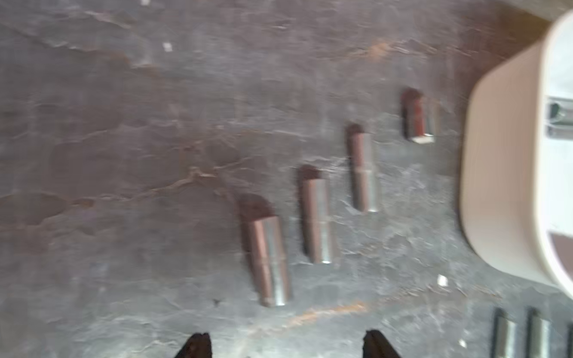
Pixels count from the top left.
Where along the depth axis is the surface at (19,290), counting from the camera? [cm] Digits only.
14.6

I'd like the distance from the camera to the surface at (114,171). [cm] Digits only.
16.2

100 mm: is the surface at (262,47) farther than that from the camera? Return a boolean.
True

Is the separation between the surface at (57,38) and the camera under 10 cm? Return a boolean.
False

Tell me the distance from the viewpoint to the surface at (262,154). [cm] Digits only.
18.3

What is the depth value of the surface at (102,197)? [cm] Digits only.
15.9

